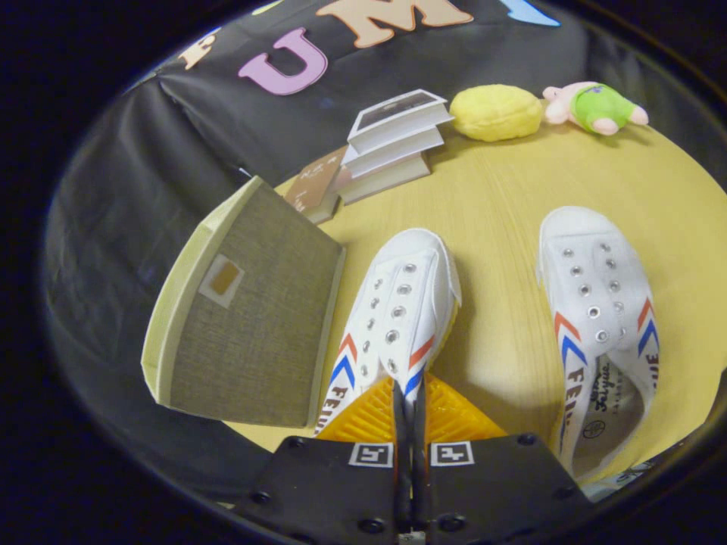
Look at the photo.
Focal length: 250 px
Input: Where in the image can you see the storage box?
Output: (247, 319)
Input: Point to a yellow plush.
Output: (495, 111)
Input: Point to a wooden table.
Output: (497, 197)
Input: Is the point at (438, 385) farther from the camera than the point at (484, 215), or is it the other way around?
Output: the point at (484, 215)
